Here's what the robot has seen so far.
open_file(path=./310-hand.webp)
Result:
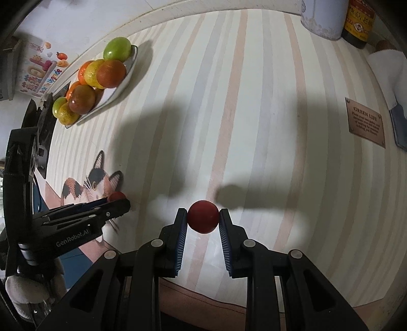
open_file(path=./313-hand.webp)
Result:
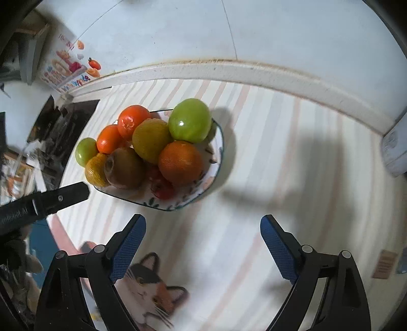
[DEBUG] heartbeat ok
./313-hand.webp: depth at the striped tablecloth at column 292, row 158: 19.0 centimeters
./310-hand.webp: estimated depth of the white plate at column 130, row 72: 19.5 centimeters
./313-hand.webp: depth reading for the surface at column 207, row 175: 19.7 centimeters
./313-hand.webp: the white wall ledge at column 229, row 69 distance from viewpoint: 23.2 centimeters
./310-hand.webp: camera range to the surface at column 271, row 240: 13.6 centimeters
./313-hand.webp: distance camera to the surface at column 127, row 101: 34.1 centimeters
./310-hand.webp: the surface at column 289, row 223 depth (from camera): 13.3 centimeters
